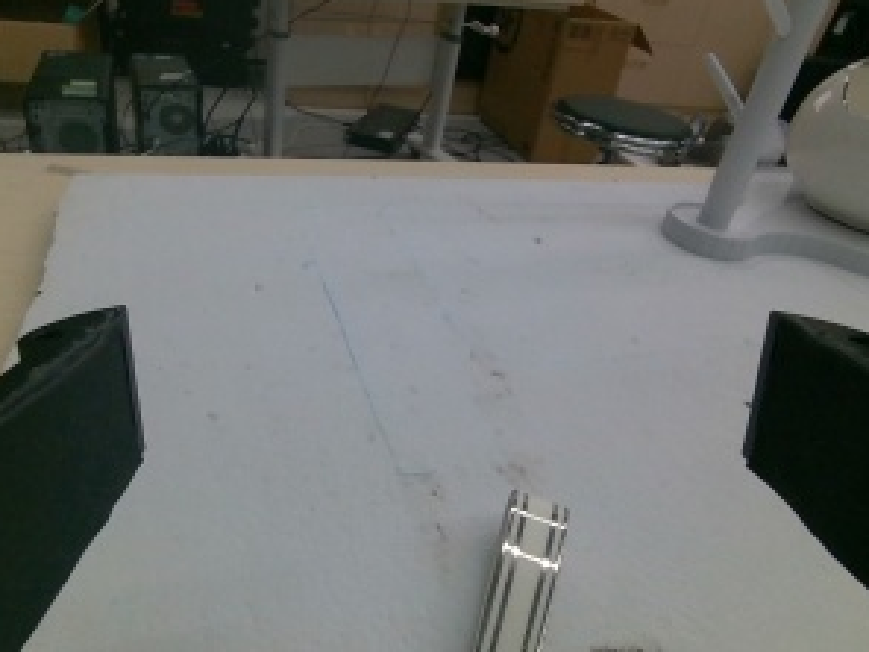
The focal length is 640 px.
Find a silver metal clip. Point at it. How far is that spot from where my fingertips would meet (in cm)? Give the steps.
Where the fingertips would meet: pixel (437, 335), depth ≈ 11.2 cm
Silver metal clip: pixel (526, 565), depth ≈ 17.2 cm
Ahead = object depth - fingertip depth = 17.2 - 11.2 = 6.0 cm
Right of the fingertips ≈ 3.0 cm
Down from the fingertips ≈ 6.6 cm
Distance = sqrt(ahead^2 + right^2 + down^2) = sqrt(6.0^2 + 3.0^2 + 6.6^2) = 9.4 cm
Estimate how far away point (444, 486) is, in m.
0.220
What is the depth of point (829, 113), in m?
0.421
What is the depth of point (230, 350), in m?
0.267
